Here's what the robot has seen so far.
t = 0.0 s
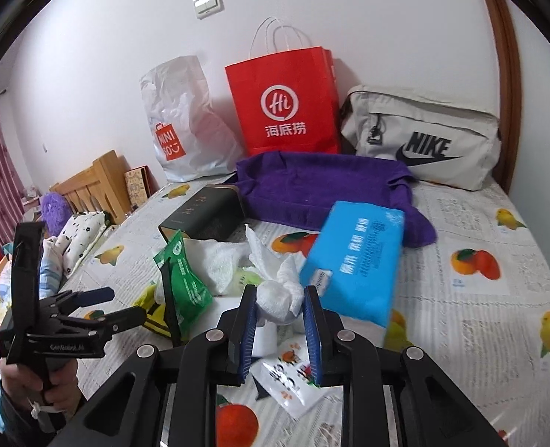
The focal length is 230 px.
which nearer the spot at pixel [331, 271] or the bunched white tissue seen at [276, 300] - the bunched white tissue seen at [276, 300]
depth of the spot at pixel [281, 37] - 17.6 in
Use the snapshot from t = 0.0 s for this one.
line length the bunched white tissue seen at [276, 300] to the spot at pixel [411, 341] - 6.2 in
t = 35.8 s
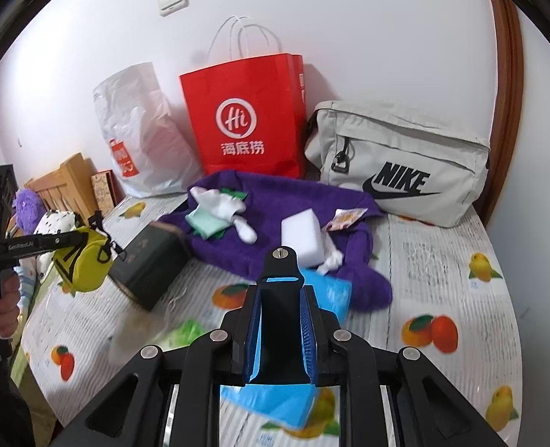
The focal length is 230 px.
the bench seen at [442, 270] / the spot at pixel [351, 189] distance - 8.4 in
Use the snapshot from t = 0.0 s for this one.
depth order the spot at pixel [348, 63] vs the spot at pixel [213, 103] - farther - the spot at pixel [213, 103]
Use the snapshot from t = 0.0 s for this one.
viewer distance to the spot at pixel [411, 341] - 6.5 in
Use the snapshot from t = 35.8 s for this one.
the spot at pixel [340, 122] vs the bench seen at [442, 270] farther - the spot at pixel [340, 122]
